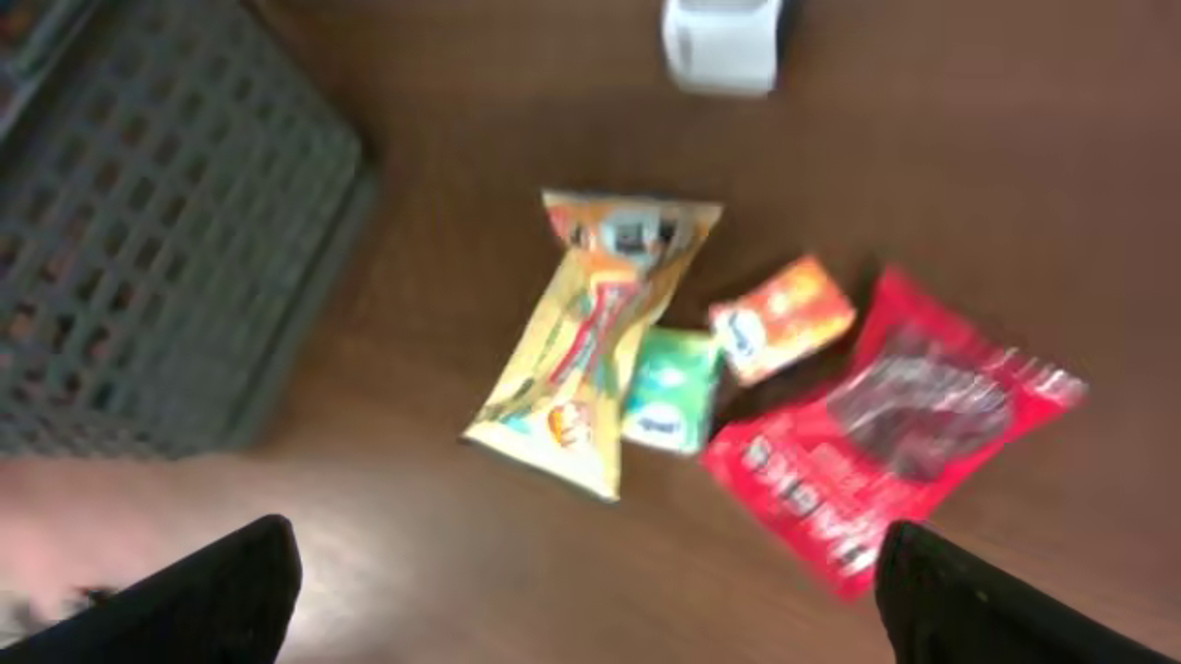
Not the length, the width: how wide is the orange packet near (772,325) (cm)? I'd say 5.0 cm.
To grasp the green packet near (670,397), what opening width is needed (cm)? Best guess: 5.1 cm.
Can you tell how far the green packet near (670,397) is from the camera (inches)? 14.9 in from the camera.
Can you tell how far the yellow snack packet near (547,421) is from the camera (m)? I'd say 0.385 m.
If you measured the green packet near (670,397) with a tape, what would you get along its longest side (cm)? Probably 7.7 cm.
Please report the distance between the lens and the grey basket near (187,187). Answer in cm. Its depth is about 43.8 cm.
